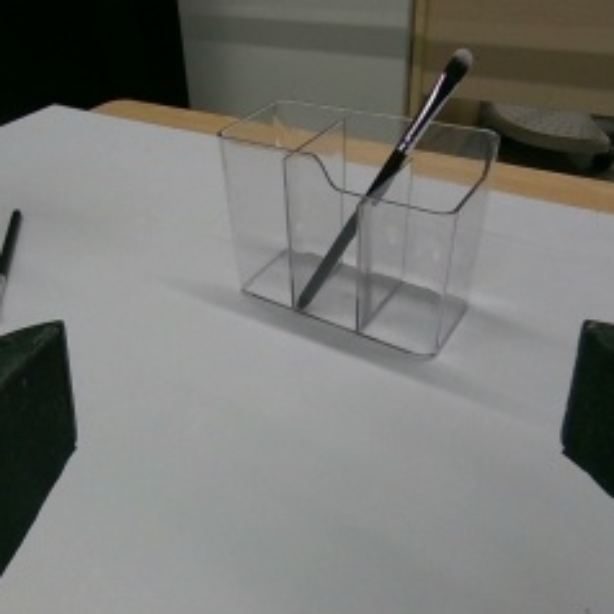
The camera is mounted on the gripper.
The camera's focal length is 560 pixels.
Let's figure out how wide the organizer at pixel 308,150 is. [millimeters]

It's about 130 mm across.

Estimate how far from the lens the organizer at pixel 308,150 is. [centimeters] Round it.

28 cm.

